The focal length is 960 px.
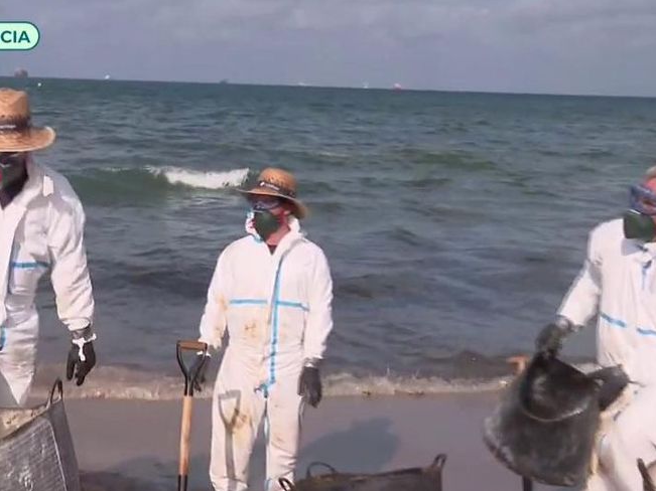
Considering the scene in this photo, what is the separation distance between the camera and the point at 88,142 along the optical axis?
26.8m

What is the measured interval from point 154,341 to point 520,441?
516cm

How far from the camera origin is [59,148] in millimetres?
24527

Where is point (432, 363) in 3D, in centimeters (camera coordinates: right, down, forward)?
(96, 109, 894)

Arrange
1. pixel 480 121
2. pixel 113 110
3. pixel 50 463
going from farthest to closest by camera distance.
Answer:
pixel 480 121, pixel 113 110, pixel 50 463

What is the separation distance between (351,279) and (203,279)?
1.80 metres

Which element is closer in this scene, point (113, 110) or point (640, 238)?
point (640, 238)

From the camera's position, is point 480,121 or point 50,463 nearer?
point 50,463

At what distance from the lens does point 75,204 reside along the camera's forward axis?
434 cm

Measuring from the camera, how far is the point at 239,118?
146 ft

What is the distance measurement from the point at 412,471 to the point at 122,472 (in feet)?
7.09

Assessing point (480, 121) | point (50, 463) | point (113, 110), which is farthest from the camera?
point (480, 121)

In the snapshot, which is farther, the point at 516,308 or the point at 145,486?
the point at 516,308

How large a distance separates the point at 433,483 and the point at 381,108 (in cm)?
6022

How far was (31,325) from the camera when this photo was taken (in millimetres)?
4305

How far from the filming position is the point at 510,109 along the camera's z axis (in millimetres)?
74988

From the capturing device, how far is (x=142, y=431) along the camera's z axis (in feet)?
22.2

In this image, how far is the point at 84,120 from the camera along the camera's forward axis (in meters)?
35.6

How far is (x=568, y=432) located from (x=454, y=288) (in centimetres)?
726

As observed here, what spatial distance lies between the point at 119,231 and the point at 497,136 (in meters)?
28.0

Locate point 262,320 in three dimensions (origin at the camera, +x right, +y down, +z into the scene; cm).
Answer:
(-33, 37, 477)

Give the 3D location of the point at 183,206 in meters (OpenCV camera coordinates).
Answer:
(-2.64, -0.71, 17.53)

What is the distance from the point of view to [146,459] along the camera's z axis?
6.23 m
